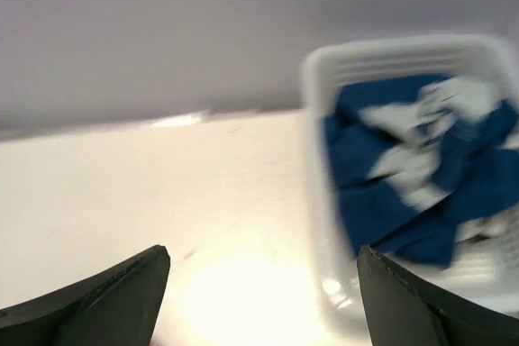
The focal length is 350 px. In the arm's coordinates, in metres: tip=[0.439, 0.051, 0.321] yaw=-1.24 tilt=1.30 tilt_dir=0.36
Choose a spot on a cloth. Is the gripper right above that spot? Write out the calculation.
Cloth: pixel (423, 164)
Where the gripper would land: (297, 329)
Error right in the image ≈ 0.133 m
Error up in the image ≈ 0.140 m
Image right, in the arm's axes = (cos(yaw), sin(yaw)) = (cos(-1.24), sin(-1.24)) = (0.325, -0.946)
Image up, in the arm's axes = (-sin(yaw), cos(yaw)) = (0.946, 0.325)
Move = error right × image right + error up × image up = 0.133 × (0.325, -0.946) + 0.140 × (0.946, 0.325) = (0.176, -0.080) m
Target = tip + move = (0.439, 0.051) + (0.176, -0.080) = (0.615, -0.029) m
Length of the move = √(0.176² + (-0.080)²) = 0.193 m
Lined up (within 0.02 m)? 0.193 ≥ 0.02, so no
